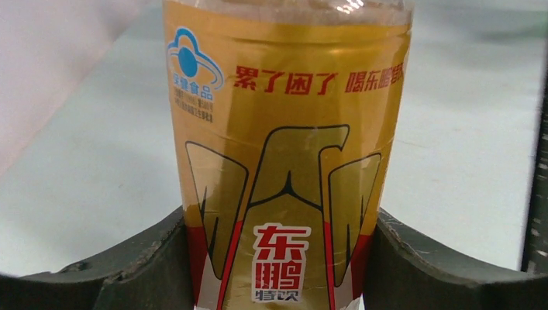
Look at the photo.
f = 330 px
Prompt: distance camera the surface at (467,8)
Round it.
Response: ~43 centimeters

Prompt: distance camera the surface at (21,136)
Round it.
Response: ~59 centimeters

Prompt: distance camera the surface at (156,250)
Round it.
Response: ~9 centimeters

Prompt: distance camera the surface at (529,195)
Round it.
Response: ~29 centimeters

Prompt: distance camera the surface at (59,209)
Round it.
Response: ~47 centimeters

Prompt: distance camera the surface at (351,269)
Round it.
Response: ~10 centimeters

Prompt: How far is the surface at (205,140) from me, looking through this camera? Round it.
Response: ~8 centimeters

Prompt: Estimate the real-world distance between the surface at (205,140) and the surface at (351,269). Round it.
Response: ~6 centimeters

